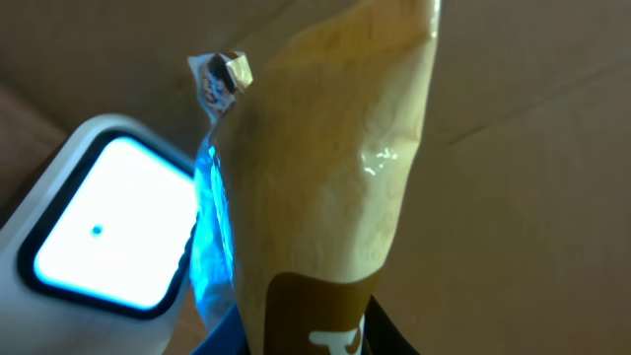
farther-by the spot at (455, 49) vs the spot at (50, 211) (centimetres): 6.5
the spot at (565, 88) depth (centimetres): 20.9
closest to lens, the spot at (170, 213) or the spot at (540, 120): spot at (170, 213)
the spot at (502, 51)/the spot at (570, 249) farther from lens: spot at (570, 249)
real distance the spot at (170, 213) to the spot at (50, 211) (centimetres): 5.4
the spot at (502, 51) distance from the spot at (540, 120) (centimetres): 6.2
